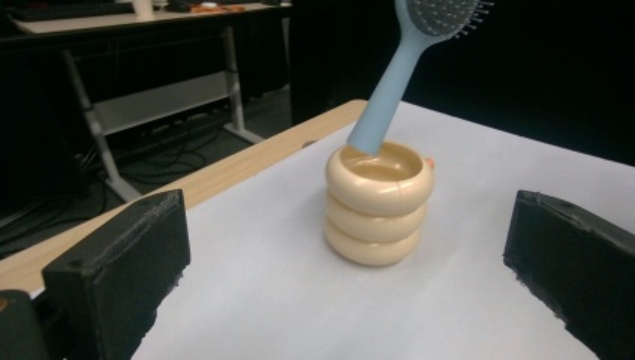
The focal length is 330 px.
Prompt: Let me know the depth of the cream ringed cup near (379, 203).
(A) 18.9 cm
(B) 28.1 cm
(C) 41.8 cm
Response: B

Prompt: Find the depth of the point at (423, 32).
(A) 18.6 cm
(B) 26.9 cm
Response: B

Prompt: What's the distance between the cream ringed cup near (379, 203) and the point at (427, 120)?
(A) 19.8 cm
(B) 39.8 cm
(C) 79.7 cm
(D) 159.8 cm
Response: B

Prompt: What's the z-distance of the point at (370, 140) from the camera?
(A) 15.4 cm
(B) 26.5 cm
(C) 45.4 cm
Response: B

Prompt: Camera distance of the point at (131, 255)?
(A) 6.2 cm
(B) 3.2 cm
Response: A

